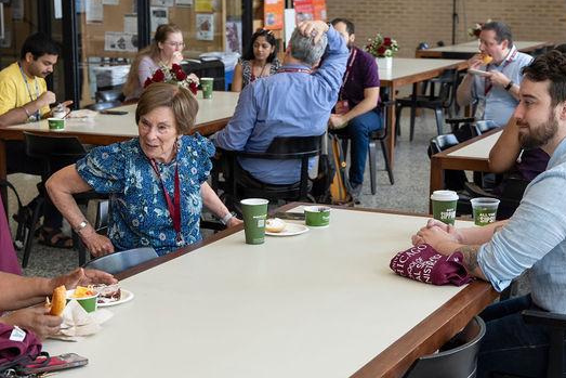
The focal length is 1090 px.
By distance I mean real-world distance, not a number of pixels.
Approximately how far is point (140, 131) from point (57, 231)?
2.71 m

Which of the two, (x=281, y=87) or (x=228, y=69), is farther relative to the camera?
(x=228, y=69)

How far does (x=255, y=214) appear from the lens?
3.48 meters

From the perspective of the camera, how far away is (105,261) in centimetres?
319

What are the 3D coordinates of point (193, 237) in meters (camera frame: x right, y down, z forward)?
(-0.33, 0.18, 4.02)

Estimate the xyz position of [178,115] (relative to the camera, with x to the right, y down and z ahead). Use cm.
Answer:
(-37, -26, 386)

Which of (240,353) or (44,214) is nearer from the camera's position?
(240,353)

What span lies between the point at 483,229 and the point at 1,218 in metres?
2.34

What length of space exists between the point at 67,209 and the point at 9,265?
1.18 meters

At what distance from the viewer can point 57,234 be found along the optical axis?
641 centimetres

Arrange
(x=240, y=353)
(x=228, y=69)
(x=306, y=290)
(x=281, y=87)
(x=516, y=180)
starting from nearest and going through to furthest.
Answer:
1. (x=240, y=353)
2. (x=306, y=290)
3. (x=516, y=180)
4. (x=281, y=87)
5. (x=228, y=69)

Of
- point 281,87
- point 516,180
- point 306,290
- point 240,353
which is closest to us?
point 240,353

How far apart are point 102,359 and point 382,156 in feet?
25.2

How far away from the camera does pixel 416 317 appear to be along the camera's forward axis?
2721 mm

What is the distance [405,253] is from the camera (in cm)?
314

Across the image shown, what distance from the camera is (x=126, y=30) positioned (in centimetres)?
1010

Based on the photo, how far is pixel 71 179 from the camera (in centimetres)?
391

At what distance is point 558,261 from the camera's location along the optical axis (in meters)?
3.10

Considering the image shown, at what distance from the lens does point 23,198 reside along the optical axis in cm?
786

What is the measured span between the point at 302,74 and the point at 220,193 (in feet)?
3.77

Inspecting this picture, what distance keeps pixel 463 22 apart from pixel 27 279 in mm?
13258

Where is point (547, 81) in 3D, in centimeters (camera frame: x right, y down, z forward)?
(78, -32, 322)
